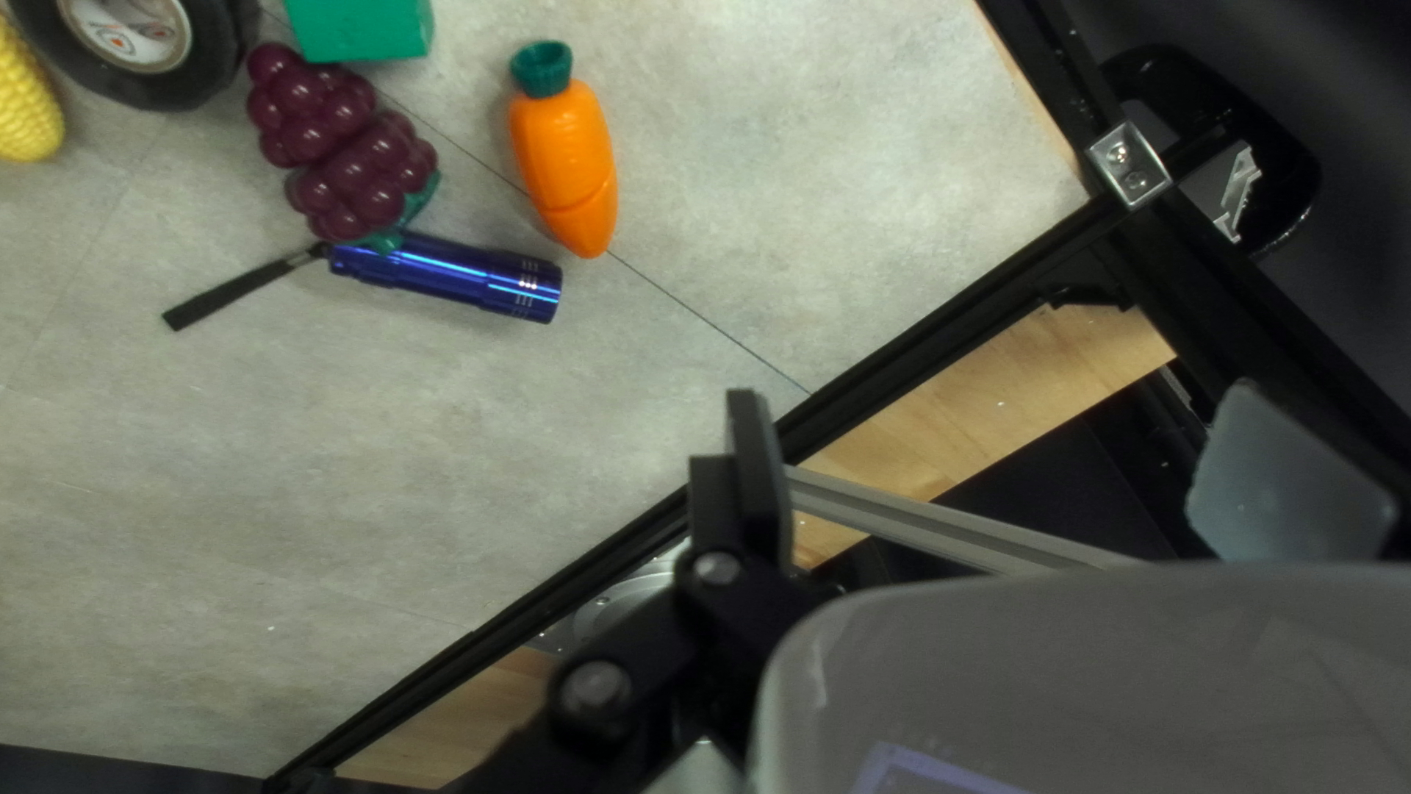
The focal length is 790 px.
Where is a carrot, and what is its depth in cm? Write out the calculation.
Pixel: (561, 139)
Edges: (517, 161), (609, 139)
Size in the image = √((609 − 517)² + (161 − 139)²) = 95 px
True size ≈ 3.2 cm
Distance from the camera = focal length × true size ÷ size in the image = 790 × 3.2 ÷ 95 = 26.6 cm
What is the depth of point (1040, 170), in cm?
34.0
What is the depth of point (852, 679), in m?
0.073
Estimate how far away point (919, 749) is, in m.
0.067
